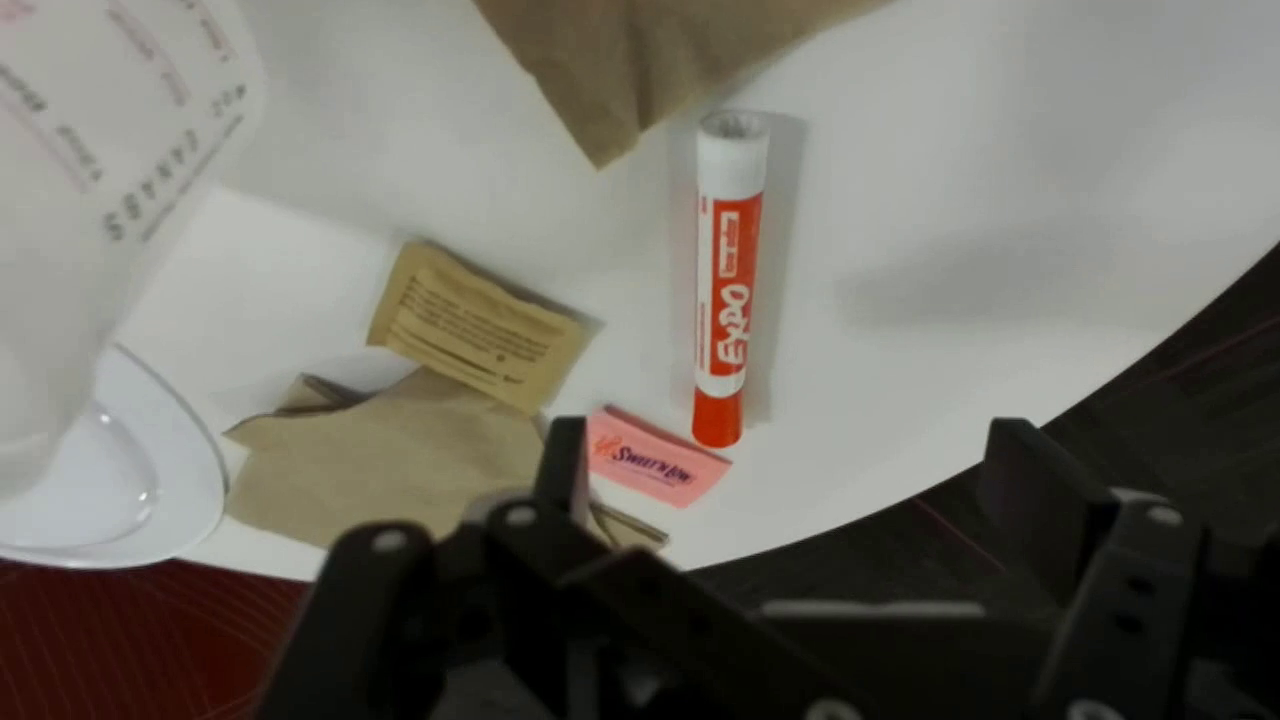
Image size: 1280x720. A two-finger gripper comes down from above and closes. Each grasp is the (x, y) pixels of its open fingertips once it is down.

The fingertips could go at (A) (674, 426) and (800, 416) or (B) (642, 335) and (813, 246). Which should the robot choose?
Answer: B

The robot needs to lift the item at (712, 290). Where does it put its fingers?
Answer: [[659, 297], [784, 296]]

